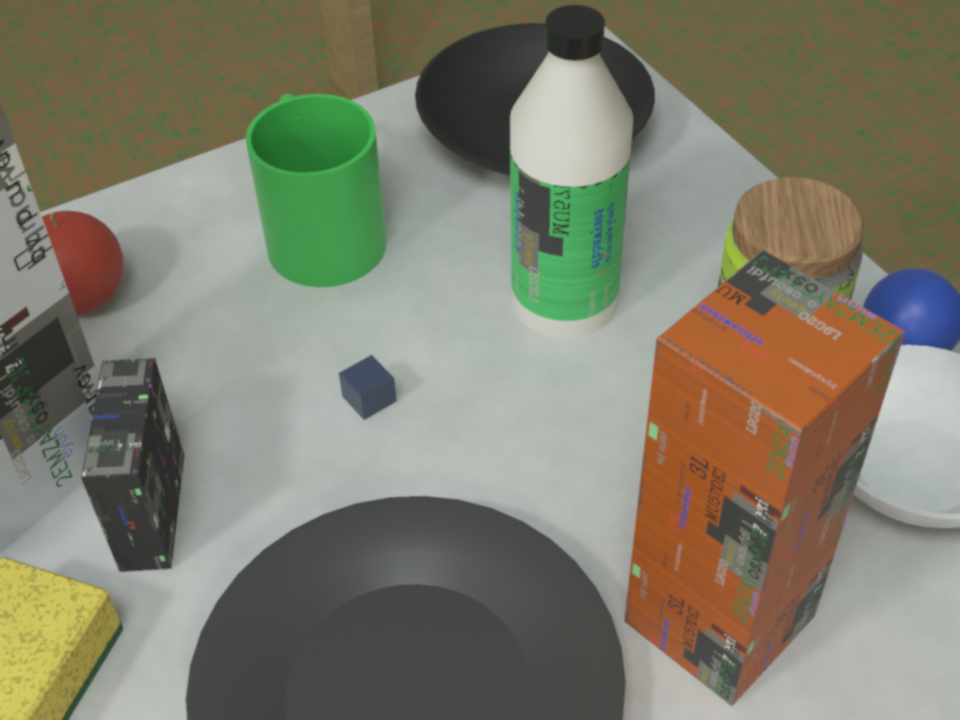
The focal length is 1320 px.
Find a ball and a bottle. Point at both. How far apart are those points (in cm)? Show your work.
Ball: at (918, 307), depth ≈ 73.1 cm
Bottle: at (569, 182), depth ≈ 70.2 cm
Gap in the image plane ≈ 20.5 cm
Depth gap = 73.1 − 70.2 = 2.9 cm
Straight-line distance = √(gap in the image plane² + depth gap²) = √(20.5² + 2.9²) = 20.7 cm
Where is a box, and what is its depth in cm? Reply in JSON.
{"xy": [751, 467], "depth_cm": 50.9}
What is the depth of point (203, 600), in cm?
67.6
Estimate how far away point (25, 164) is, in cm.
230.1
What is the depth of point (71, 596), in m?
0.64
